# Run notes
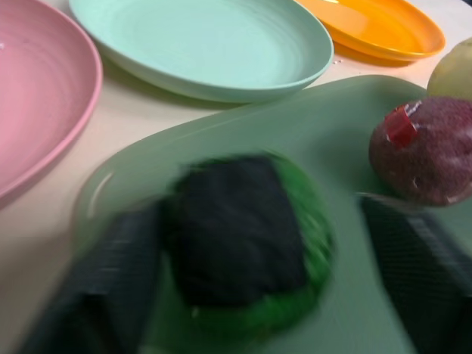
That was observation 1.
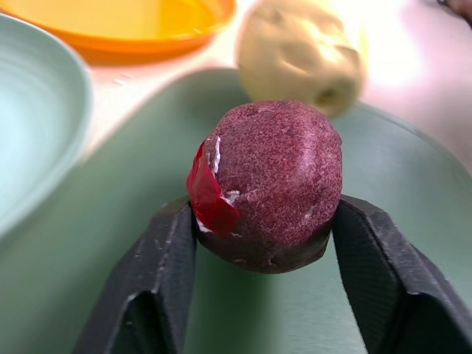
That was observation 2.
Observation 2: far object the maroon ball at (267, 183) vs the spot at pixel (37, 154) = the spot at pixel (37, 154)
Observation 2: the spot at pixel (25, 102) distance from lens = 15.6 centimeters
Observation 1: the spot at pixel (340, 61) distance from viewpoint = 28.4 centimeters
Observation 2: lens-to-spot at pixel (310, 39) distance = 13.5 centimeters
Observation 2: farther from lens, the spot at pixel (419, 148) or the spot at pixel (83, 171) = the spot at pixel (419, 148)
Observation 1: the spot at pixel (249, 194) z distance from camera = 8.8 centimeters
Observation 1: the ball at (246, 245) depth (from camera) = 7.7 centimeters
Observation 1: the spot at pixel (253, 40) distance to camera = 26.0 centimeters
